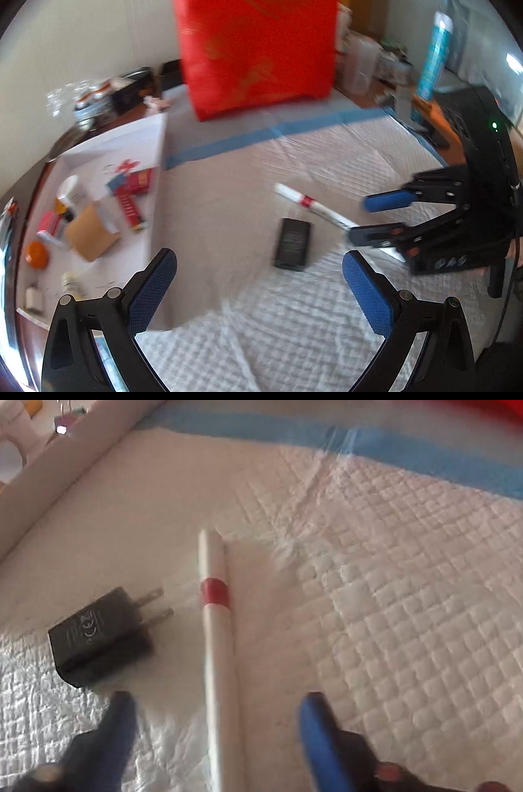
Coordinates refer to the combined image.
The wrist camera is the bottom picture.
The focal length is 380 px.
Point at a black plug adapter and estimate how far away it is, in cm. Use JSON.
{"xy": [104, 636], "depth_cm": 15.1}
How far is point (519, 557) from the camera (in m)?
0.14
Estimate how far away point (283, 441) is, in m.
0.22
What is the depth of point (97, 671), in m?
0.16
